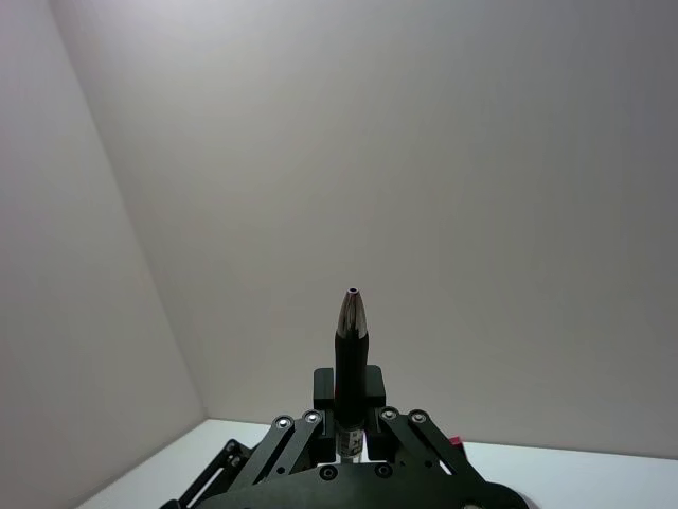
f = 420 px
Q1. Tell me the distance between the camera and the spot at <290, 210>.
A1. Approximately 0.587 m.

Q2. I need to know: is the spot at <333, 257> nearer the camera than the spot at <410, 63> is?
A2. No.

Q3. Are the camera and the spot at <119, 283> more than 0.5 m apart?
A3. Yes.

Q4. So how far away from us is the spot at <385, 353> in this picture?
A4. Approximately 0.571 m.

